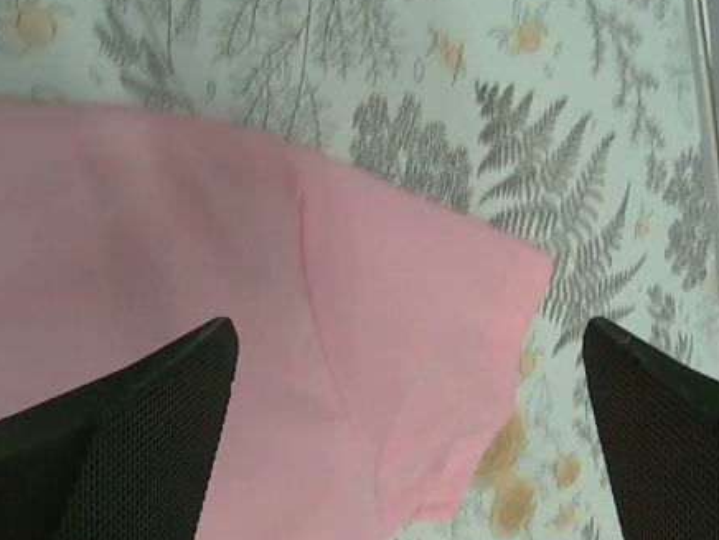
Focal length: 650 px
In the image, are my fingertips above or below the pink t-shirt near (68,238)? The fingertips appear below the pink t-shirt near (68,238) in the image.
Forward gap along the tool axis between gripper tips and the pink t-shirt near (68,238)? About 53 mm, forward only.
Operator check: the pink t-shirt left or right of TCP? Left!
